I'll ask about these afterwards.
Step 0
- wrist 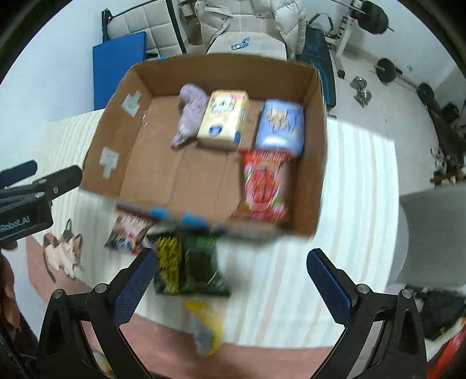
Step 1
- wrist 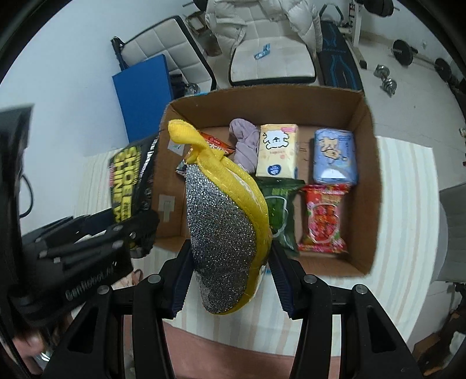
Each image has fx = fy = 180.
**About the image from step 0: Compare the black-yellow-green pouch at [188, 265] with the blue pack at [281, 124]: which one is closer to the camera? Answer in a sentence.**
For the black-yellow-green pouch at [188, 265] versus the blue pack at [281, 124], closer to the camera is the black-yellow-green pouch.

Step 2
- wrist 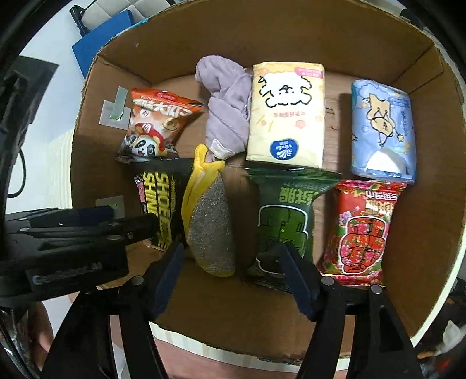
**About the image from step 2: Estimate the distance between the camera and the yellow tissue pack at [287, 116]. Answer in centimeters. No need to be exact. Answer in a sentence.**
Relative to the camera, the yellow tissue pack at [287, 116] sits at a depth of 12 cm.

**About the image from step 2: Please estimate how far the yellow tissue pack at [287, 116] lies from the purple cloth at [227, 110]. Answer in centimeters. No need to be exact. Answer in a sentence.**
The 3D distance between the yellow tissue pack at [287, 116] and the purple cloth at [227, 110] comes to 5 cm.

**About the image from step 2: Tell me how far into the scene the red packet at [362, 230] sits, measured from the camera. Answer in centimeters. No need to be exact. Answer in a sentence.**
From the lens, the red packet at [362, 230] is about 12 cm away.

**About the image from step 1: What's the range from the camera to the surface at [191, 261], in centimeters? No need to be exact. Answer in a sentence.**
The surface at [191, 261] has a depth from the camera of 10 cm.

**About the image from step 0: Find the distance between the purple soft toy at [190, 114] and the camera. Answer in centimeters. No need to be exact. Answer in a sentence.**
The scene depth at the purple soft toy at [190, 114] is 27 cm.

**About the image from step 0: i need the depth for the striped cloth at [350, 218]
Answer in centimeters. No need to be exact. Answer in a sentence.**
The camera is separated from the striped cloth at [350, 218] by 27 cm.

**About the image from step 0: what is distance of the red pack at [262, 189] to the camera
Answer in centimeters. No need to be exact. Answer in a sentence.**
The red pack at [262, 189] sits 25 cm from the camera.

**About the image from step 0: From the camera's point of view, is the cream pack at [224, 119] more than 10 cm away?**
Yep

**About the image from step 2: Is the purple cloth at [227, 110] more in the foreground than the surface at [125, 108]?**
Yep

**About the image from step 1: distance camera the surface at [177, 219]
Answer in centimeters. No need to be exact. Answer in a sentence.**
The surface at [177, 219] sits 34 cm from the camera.

